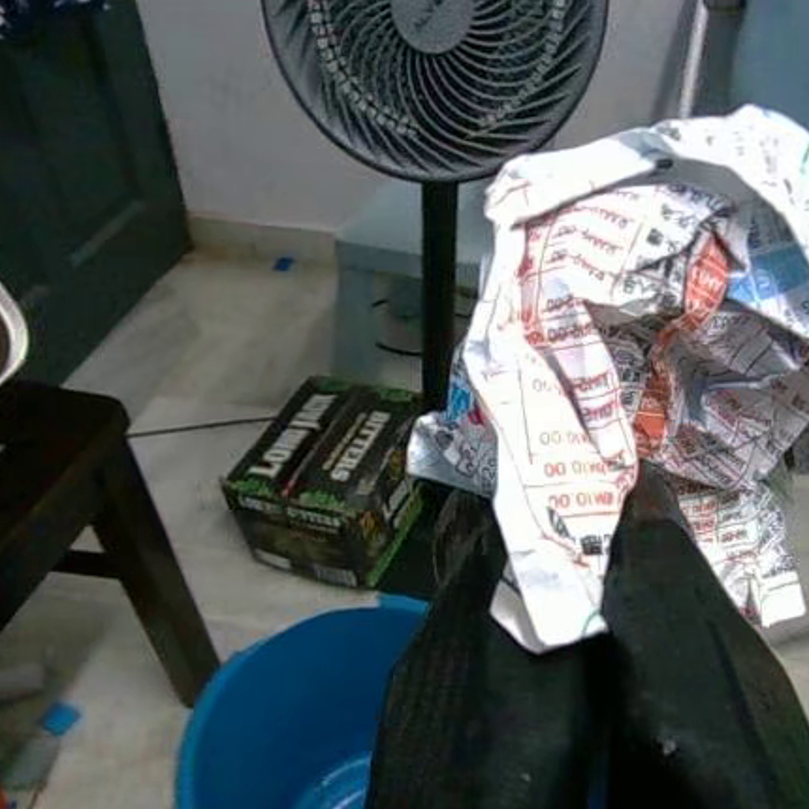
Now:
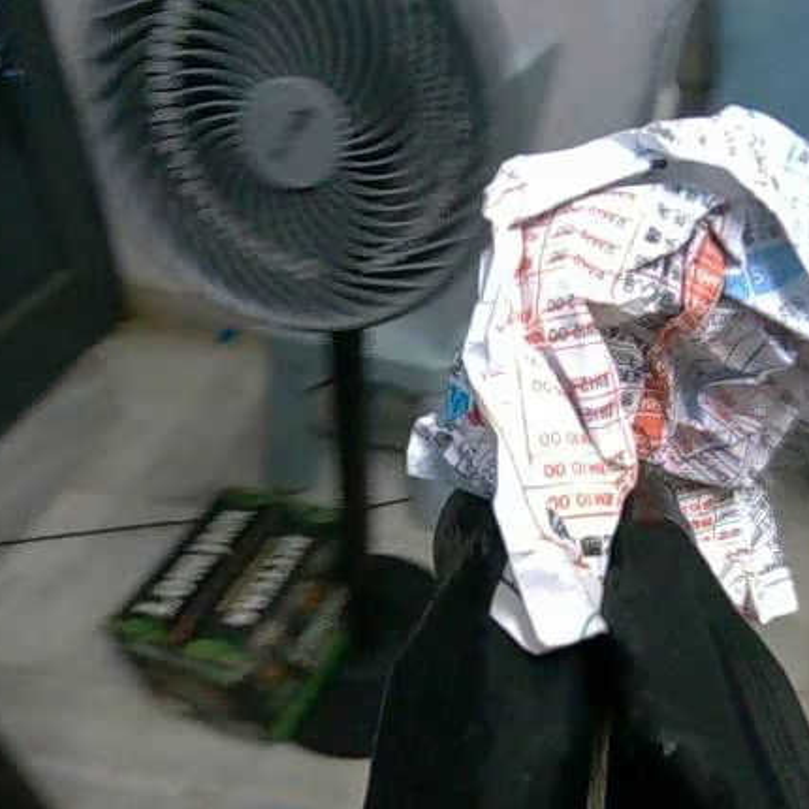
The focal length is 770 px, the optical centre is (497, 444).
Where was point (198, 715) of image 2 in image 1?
[297, 570]
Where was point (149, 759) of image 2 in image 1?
[260, 604]
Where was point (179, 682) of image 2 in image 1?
[287, 533]
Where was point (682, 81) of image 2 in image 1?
[710, 3]
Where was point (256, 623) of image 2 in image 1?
[355, 478]
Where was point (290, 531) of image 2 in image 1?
[377, 408]
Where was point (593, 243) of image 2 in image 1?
moved
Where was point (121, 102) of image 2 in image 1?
out of view
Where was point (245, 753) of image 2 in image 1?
[342, 599]
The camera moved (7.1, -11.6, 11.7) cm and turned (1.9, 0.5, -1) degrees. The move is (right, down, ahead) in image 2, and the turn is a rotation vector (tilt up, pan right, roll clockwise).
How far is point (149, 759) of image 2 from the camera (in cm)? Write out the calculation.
Match in image 1: (260, 604)
Lens distortion: small
With the camera's turn undone = (260, 604) rotated by (-1.9, -0.5, 1) degrees = (248, 627)
Parallax in y = 627 - 759 = -132 px
Pixels from centre = 627 - 444 = 183 px
Depth = (focal length · move down - pixels from centre · move ahead) / parallax = (770 · (-11.6) - 183 · 11.7) / (-132) = (-8932 - 2141.1) / (-132) = -11073.1 / (-132) = 83.9 cm
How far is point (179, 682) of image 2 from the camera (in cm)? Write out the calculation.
Match in image 1: (287, 533)
Lens distortion: small
With the camera's turn undone = (287, 533) rotated by (-1.9, -0.5, 1) degrees = (277, 555)
Parallax in y = 555 - 682 = -127 px
Pixels from centre = 555 - 444 = 111 px
Depth = (focal length · move down - pixels from centre · move ahead) / parallax = (770 · (-11.6) - 111 · 11.7) / (-127) = (-8932 - 1298.7) / (-127) = -10230.7 / (-127) = 80.6 cm
